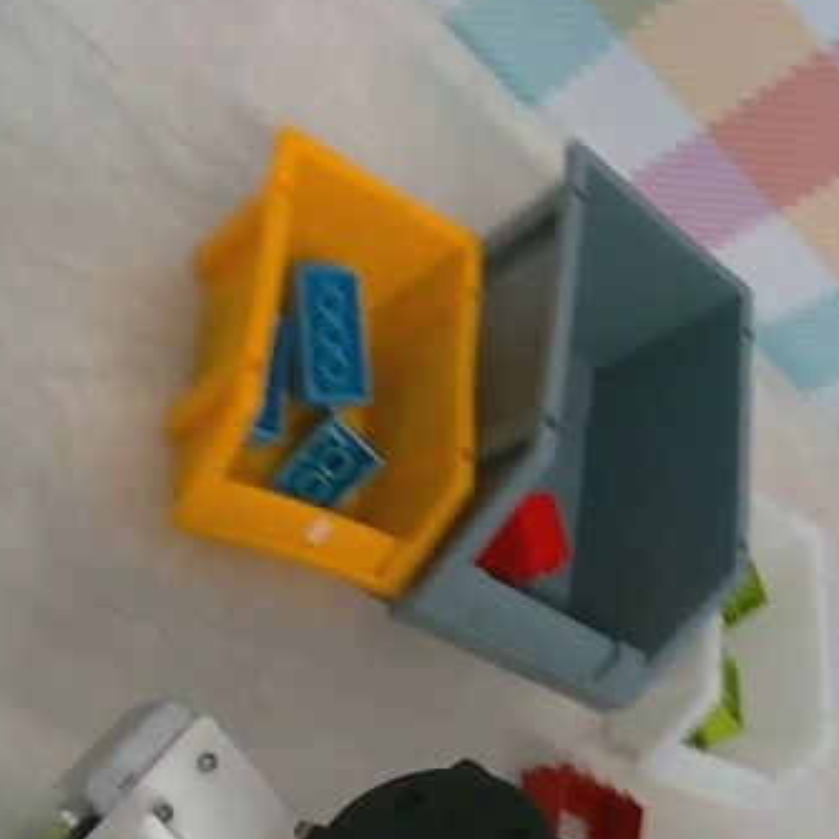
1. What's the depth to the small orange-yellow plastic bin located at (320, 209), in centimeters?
46.6 cm
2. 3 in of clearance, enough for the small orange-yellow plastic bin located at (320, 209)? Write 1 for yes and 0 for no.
0
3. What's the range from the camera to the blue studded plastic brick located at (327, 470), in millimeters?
467 mm
